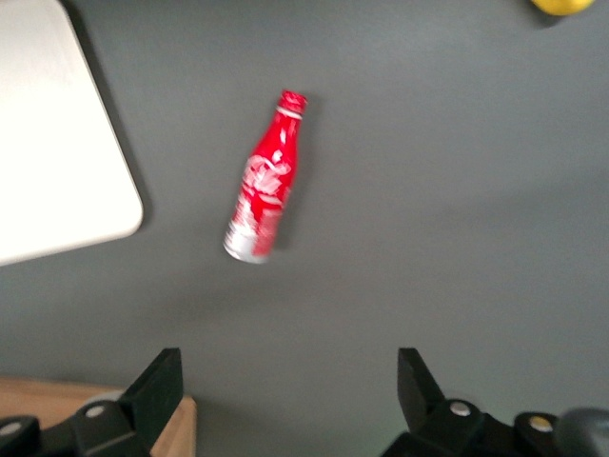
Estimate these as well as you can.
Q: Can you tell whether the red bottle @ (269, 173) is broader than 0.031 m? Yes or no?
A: Yes.
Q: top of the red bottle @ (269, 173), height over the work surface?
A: 0.050 m.
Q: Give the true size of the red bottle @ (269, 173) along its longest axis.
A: 0.186 m.
